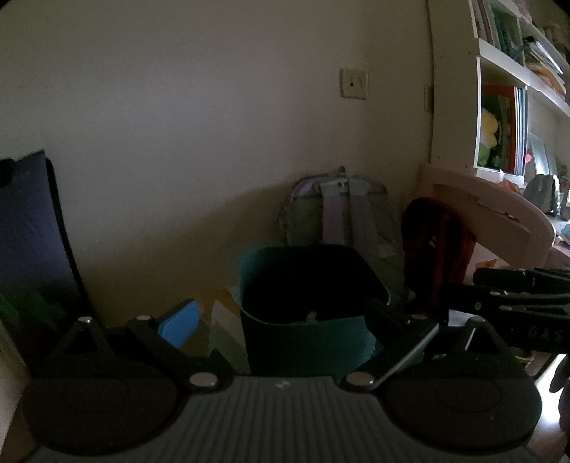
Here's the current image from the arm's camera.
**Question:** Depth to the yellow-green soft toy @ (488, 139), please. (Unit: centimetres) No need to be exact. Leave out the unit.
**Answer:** 57

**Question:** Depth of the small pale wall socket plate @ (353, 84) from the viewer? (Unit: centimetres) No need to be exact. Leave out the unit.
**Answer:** 64

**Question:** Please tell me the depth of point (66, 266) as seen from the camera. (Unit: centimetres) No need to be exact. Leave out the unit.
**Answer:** 64

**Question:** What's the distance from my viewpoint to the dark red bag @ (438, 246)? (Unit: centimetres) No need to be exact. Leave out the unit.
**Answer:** 64

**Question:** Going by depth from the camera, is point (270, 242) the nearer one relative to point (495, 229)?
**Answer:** no

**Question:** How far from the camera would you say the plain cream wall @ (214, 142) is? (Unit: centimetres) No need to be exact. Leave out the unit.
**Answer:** 65

